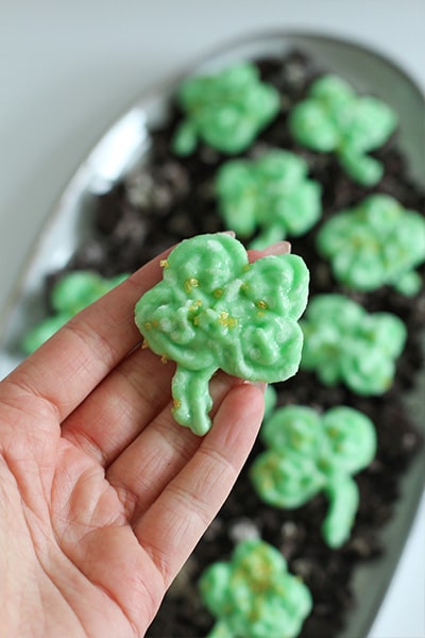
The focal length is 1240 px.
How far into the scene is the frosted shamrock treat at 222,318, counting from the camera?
344 mm
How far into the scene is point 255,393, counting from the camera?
343 mm
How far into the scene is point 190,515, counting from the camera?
339 mm
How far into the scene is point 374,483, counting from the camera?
439 mm
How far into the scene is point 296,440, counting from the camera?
430 mm
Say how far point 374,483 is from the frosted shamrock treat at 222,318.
123 mm
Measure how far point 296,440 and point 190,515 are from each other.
98 mm
